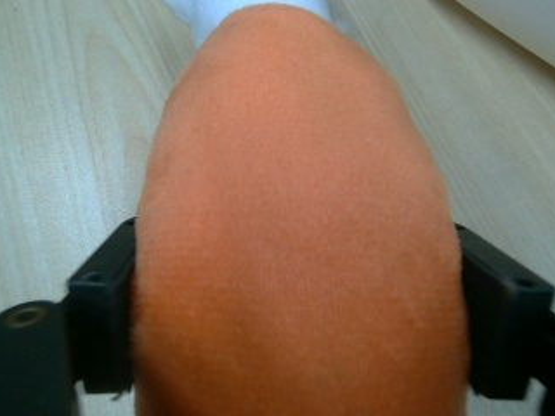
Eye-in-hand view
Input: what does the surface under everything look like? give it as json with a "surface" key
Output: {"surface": "light wood grain"}
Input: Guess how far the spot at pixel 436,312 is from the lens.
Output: It's about 0.069 m away.
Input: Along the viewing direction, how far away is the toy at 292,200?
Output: Estimated at 0.066 m.
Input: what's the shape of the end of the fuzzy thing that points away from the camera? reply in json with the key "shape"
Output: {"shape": "rounded"}
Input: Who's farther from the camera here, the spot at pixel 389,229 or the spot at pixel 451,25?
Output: That would be the spot at pixel 451,25.
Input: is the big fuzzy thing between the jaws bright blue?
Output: no, it's orange
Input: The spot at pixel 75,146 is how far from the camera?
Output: About 0.118 m.
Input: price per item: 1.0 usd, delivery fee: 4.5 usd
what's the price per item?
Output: 1.0 usd
